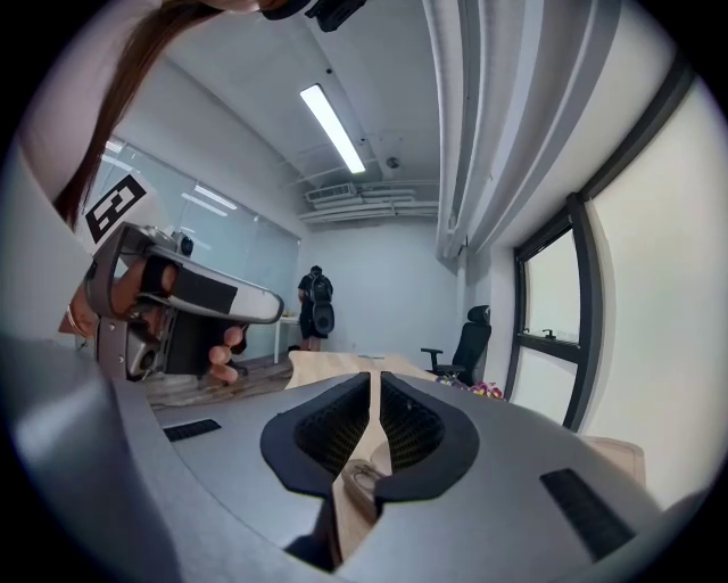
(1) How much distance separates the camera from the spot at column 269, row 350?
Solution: About 2.66 metres.
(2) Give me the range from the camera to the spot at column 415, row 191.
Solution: About 2.49 metres.
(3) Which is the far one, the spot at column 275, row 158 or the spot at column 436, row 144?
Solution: The spot at column 275, row 158.
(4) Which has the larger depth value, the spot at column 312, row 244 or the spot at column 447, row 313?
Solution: The spot at column 312, row 244.
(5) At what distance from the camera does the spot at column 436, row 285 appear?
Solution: About 2.67 metres.
